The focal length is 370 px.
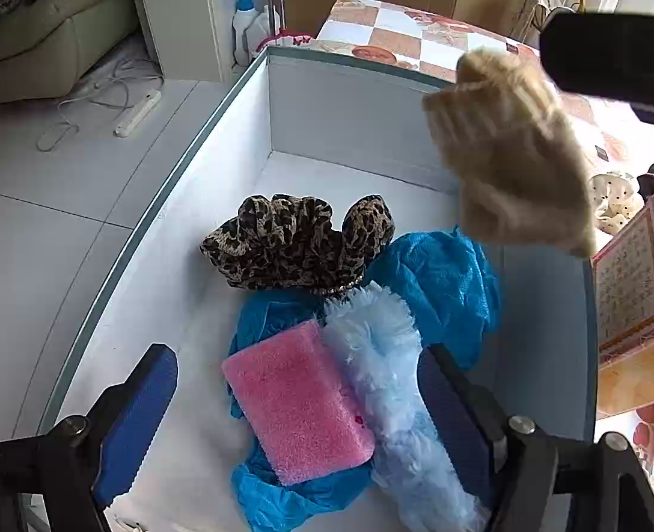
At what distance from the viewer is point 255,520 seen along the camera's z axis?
0.149 meters

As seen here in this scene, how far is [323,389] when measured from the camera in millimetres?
149

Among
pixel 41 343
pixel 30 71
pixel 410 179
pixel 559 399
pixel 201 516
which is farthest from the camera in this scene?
pixel 30 71

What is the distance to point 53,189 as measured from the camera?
93.4 cm

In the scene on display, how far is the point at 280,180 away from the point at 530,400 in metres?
0.226

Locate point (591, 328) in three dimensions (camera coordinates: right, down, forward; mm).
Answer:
(119, 29, 133)

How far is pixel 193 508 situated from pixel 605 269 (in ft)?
0.886

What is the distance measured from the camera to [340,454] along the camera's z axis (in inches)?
5.73

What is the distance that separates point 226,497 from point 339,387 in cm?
9.9

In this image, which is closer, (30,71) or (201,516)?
(201,516)

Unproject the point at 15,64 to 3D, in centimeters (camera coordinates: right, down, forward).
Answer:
(-112.0, -73.5, 83.0)

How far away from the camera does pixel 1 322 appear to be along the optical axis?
0.727 m

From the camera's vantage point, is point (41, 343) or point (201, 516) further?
point (41, 343)

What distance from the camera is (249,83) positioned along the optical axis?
0.198 metres

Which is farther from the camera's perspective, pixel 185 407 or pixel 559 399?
pixel 185 407

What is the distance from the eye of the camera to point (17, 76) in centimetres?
87.8

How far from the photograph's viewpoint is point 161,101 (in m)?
1.143

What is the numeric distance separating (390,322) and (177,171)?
0.115 meters

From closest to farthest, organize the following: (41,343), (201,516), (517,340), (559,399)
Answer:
(559,399)
(201,516)
(517,340)
(41,343)

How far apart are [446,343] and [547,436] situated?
0.363 feet

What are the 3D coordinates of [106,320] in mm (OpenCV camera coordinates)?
(-86, 22, 126)

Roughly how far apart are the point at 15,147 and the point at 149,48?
0.678m

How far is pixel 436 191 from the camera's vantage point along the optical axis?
282mm
